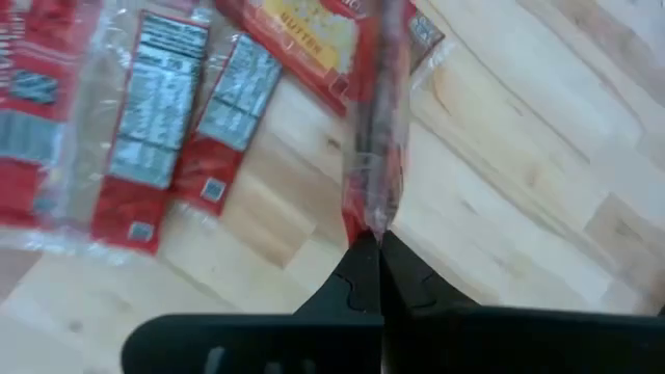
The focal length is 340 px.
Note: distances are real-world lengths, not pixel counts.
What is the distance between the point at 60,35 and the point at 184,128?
0.099 m

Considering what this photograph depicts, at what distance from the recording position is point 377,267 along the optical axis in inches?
3.03

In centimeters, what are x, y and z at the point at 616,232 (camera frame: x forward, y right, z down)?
(28.4, 24.4, 3.7)

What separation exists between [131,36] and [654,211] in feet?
1.425

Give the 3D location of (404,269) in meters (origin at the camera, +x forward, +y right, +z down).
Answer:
(0.077, 0.017, 0.019)

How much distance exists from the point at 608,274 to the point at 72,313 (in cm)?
43.3

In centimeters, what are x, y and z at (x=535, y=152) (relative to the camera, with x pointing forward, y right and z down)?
(27.9, 17.0, -3.1)

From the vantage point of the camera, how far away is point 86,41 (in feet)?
0.732

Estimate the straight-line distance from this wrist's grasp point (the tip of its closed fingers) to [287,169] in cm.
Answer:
16.2

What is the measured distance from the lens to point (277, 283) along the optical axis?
0.265 m

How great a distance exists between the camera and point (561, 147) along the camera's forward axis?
281 mm

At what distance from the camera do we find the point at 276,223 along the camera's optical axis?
0.263m

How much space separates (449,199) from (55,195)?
290 millimetres

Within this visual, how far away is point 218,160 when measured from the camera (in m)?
0.247

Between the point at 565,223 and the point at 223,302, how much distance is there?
0.948ft

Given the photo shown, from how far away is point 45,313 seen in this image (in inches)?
9.62

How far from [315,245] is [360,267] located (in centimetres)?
19.3

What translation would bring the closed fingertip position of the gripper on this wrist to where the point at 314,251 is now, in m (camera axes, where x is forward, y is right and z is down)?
(0.158, -0.025, 0.032)

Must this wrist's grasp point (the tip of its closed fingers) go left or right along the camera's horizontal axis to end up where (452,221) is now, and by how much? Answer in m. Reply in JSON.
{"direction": "right", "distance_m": 0.088}

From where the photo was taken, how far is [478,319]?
0.040m

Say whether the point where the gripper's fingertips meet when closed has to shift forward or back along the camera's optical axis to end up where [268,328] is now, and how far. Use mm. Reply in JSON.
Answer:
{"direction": "back", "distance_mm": 75}

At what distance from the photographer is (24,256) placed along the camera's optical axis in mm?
241
